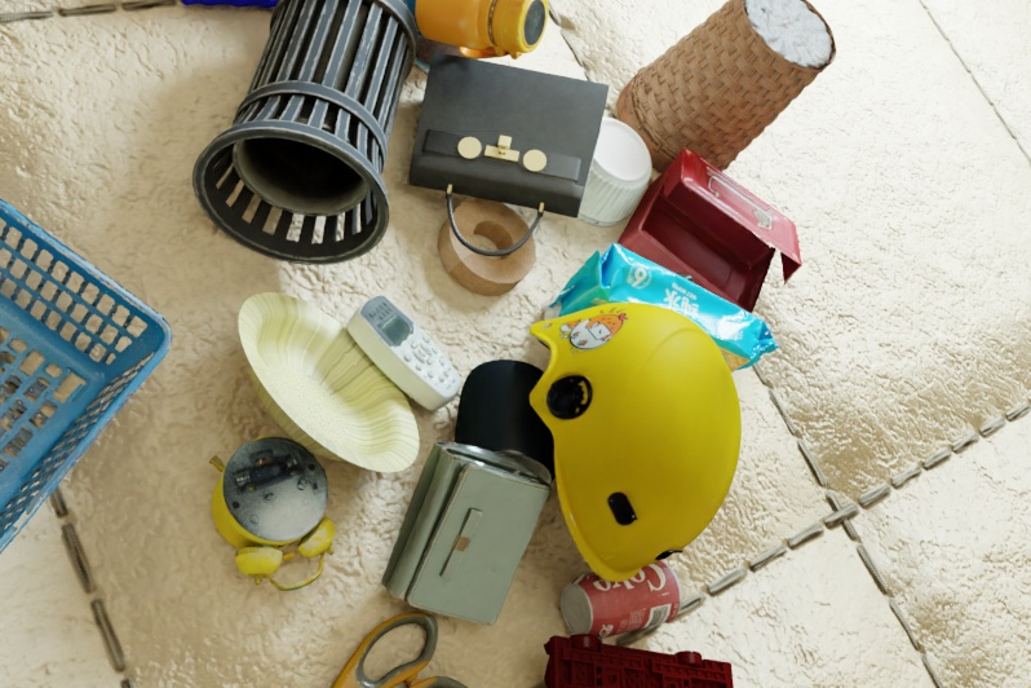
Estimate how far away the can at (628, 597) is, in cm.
100.7
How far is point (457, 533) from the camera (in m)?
0.913
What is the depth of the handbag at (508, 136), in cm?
114.3
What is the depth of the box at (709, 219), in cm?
125.6
